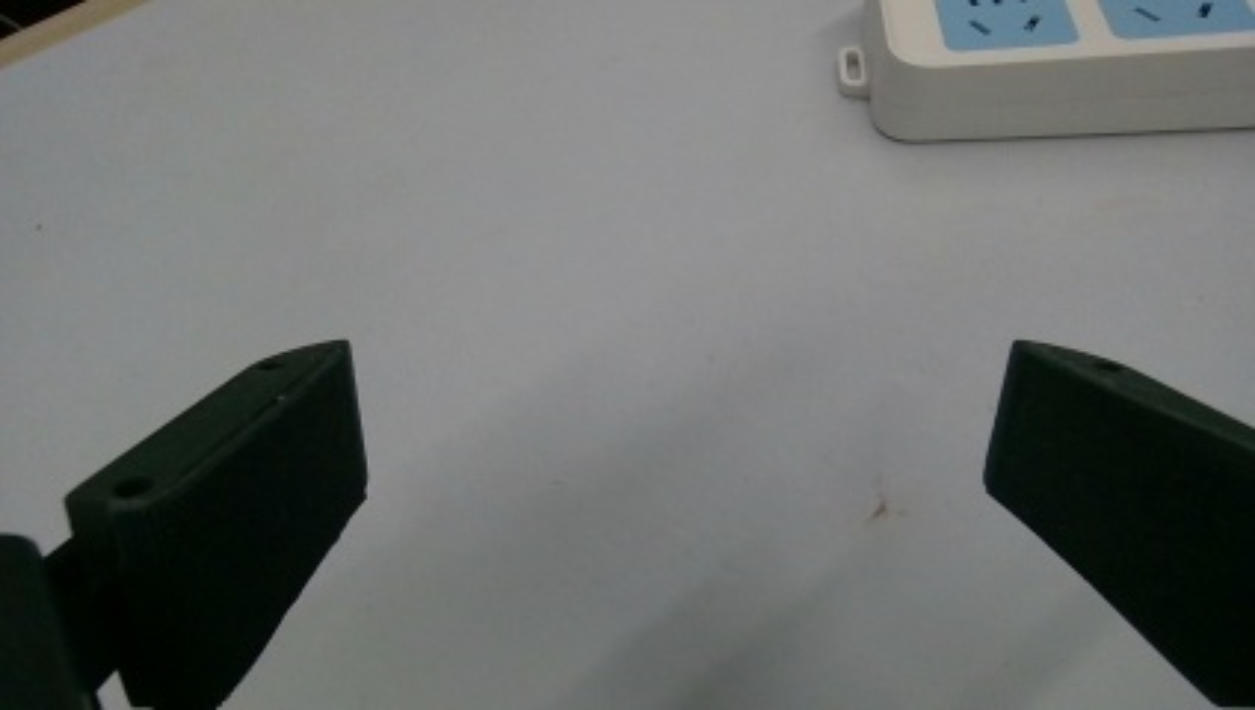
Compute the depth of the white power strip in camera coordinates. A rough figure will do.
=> Roughly 182 millimetres from the viewpoint.
